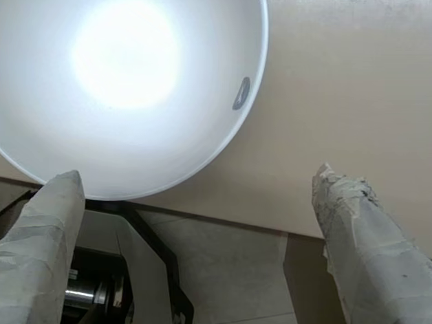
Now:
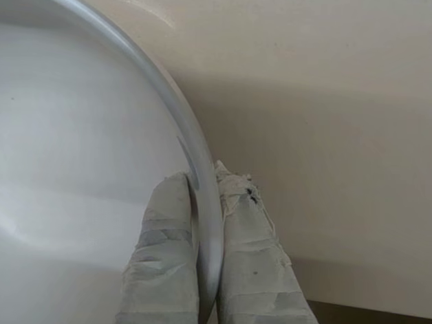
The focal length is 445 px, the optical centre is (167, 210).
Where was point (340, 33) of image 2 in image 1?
[303, 30]
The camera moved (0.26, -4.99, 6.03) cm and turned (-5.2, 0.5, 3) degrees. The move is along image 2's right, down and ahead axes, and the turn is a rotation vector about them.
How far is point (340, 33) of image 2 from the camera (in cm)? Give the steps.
Same point in image 1: (303, 30)
Lens distortion: small
With the camera's turn undone = (303, 30) rotated by (5.2, -0.5, -3) degrees = (293, -26)
Parallax in y = -26 - 33 = -59 px
Pixels from centre = -26 - 210 = -236 px
Depth = (focal length * move down - pixels from centre * move ahead) / parallax = (445 * (-4.99) - (-236) * 6.03) / (-59) = (-2220.55 - (-1423.08)) / (-59) = -797.47 / (-59) = 13.5 cm
